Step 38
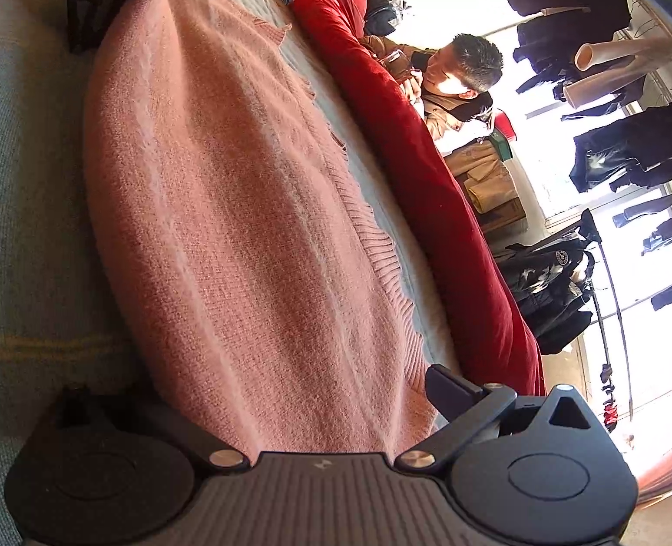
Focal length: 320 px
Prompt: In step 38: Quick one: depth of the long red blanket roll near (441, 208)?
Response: It's about 527 millimetres away.

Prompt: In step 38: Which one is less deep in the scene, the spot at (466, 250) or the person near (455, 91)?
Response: That would be the spot at (466, 250).

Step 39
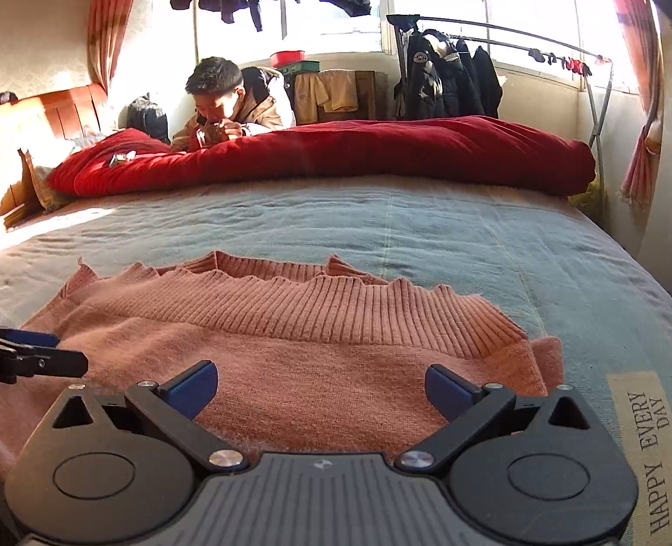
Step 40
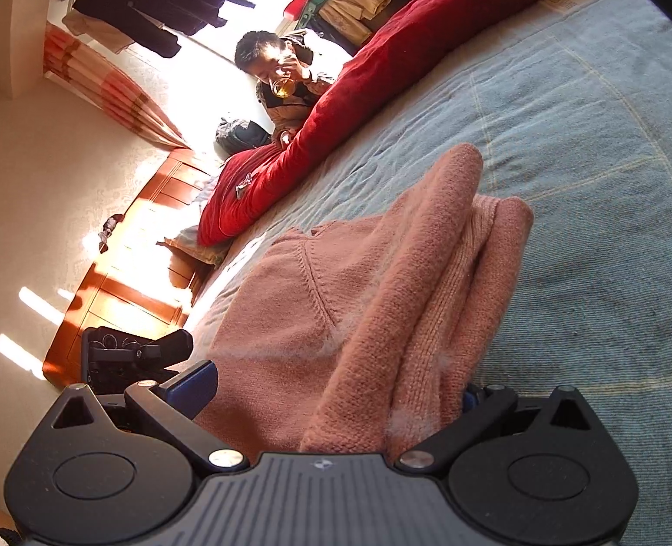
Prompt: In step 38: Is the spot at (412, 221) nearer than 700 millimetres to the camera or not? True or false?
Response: true

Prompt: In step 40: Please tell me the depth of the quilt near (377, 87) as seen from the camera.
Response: Estimated at 608 millimetres.

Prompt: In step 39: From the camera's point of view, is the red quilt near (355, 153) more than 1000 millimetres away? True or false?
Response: false

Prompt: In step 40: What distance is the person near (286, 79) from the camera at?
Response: Depth: 907 millimetres.

